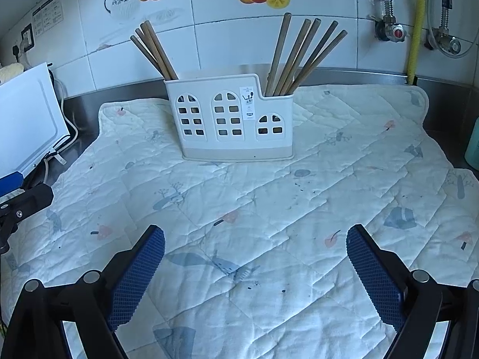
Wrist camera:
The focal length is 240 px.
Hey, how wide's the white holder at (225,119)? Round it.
~7 in
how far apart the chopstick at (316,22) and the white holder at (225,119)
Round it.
~8 in
